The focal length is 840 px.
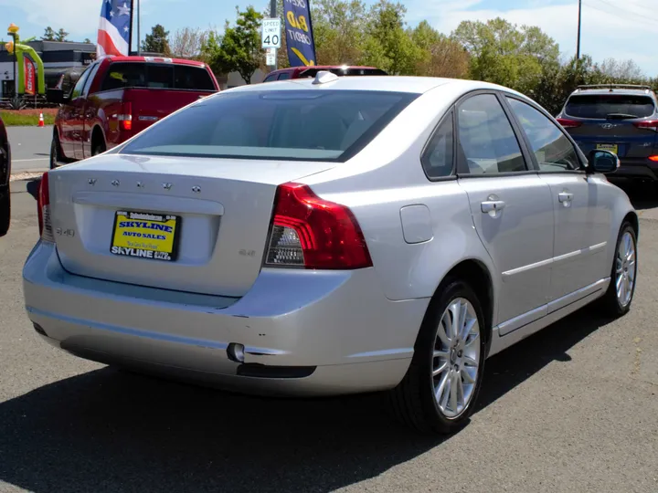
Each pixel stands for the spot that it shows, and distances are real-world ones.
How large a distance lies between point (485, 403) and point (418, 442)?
0.68m

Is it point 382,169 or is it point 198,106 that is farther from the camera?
point 198,106

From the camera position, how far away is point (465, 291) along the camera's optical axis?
3793 mm

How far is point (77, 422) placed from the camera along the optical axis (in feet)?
12.6

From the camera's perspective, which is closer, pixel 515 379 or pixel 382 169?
pixel 382 169

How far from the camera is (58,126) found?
13281 millimetres

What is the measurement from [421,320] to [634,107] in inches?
419

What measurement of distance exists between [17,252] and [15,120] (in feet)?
105

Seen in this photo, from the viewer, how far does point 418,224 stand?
11.4ft

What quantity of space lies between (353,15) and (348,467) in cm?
7518

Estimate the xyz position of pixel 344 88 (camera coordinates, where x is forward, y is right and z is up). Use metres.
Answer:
(4.32, 0.08, 0.82)

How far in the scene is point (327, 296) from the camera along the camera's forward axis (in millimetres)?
3098

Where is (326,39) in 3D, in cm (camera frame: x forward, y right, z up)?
(6456, -18, 1595)

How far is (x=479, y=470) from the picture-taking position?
344cm

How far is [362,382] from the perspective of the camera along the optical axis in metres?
3.32

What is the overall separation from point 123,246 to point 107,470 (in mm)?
895

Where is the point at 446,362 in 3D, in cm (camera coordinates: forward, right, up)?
(373, 52, -52)

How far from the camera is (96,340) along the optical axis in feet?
11.3

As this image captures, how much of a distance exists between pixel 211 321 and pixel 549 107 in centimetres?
3061

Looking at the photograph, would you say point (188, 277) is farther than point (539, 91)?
No

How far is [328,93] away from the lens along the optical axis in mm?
4254

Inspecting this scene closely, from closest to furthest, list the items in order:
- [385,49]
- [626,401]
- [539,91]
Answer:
1. [626,401]
2. [539,91]
3. [385,49]

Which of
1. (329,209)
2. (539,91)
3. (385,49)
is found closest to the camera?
(329,209)
